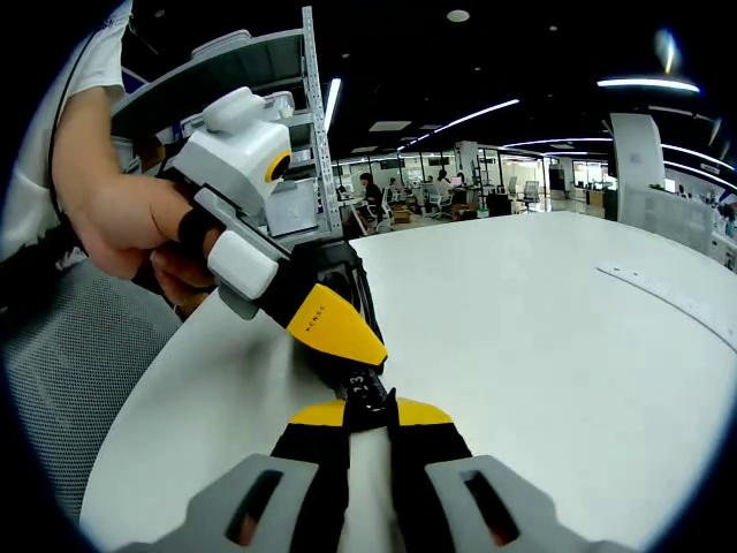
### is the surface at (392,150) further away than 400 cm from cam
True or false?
True.

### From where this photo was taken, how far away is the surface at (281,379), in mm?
156 mm.

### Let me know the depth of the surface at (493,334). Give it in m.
0.167 m.

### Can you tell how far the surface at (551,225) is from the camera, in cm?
49.9 cm.

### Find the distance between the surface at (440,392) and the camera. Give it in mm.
128 mm.

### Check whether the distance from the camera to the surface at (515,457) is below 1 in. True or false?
False.

